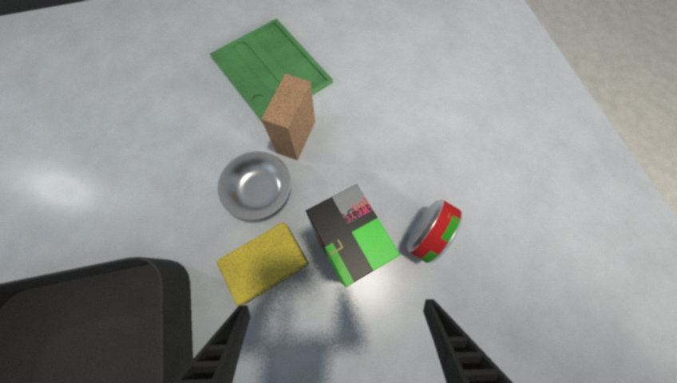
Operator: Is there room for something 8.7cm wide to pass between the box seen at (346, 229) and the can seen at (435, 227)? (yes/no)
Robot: No.
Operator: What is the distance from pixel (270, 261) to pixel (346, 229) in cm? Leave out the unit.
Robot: 16.8
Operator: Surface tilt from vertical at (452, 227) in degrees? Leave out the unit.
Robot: 87
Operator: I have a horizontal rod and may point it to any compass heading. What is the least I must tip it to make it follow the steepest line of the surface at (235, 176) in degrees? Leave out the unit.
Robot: 45
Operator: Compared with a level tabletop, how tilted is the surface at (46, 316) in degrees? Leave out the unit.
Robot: 0
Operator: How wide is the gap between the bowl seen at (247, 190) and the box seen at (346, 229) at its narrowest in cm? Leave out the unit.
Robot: 6.4
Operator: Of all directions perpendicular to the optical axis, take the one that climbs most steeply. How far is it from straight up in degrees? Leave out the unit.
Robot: 72
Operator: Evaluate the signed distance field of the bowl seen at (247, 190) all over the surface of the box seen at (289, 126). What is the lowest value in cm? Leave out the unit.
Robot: 1.4
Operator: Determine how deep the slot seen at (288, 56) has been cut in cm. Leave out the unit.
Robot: 0.6
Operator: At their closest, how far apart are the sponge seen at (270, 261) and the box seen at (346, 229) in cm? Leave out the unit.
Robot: 2.7
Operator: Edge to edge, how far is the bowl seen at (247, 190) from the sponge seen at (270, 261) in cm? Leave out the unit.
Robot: 1.9
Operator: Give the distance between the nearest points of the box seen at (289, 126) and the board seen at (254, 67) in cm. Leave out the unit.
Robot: 1.5
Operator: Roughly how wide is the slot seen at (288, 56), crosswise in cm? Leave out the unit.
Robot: 5.3
